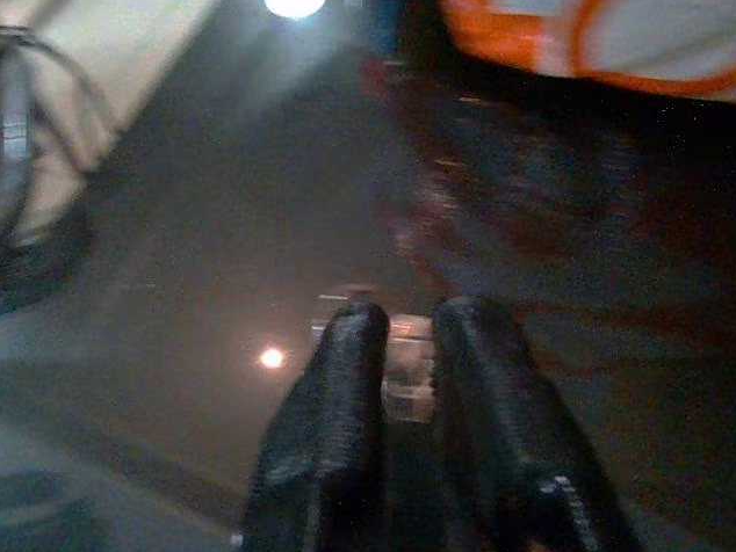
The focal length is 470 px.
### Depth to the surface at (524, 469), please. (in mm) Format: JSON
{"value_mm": 58}

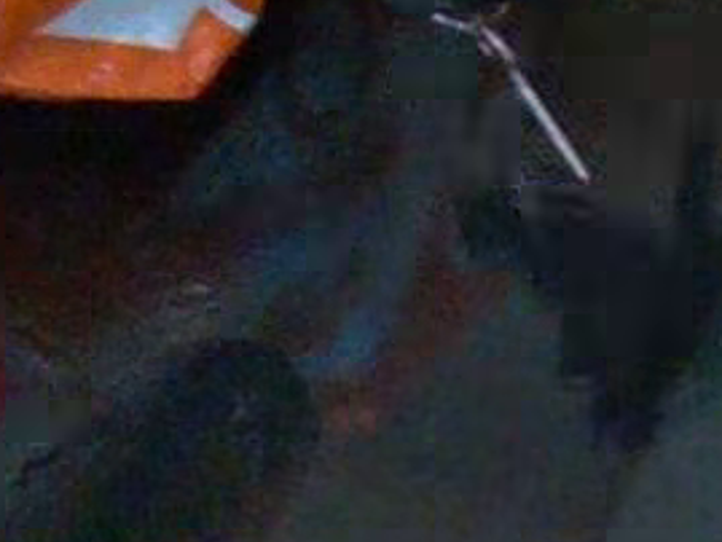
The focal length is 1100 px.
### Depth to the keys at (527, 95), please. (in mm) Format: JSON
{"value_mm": 299}

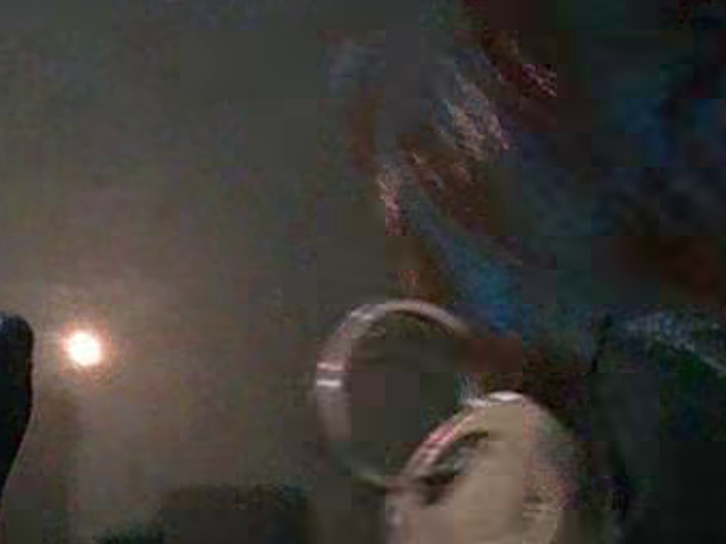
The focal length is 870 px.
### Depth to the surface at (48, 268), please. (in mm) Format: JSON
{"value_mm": 169}

